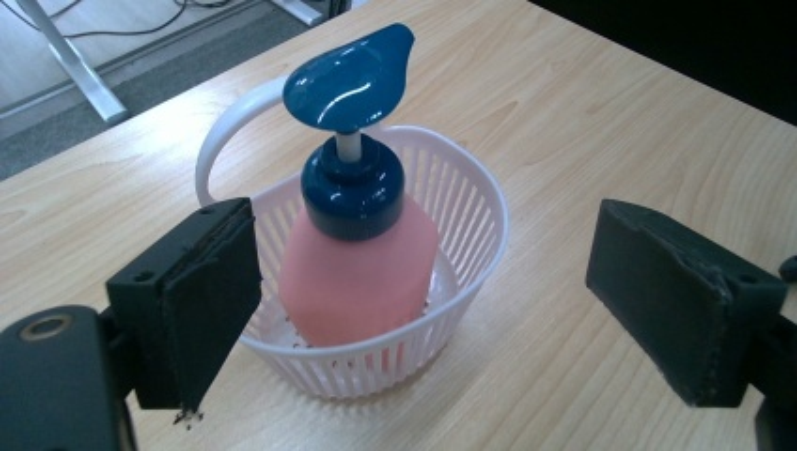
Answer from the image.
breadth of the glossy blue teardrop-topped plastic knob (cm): 3.7
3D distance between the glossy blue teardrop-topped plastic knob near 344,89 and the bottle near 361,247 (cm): 6.0
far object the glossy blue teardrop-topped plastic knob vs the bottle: bottle
